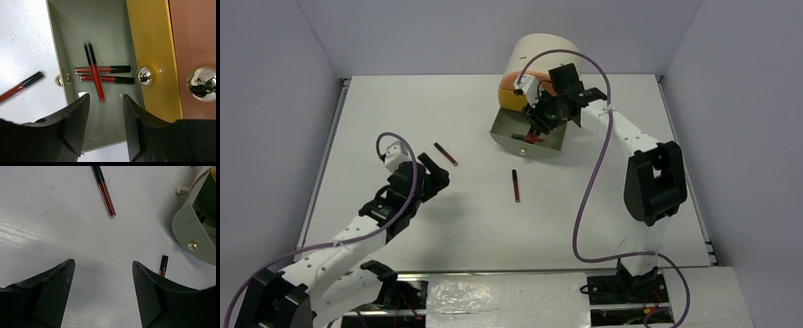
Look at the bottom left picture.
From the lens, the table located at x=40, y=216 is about 19.8 centimeters away.
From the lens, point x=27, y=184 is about 18.9 centimeters away.
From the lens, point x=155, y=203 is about 32.3 centimeters away.
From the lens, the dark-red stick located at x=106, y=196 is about 24.4 centimeters away.
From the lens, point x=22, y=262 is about 18.6 centimeters away.
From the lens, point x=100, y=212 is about 24.8 centimeters away.
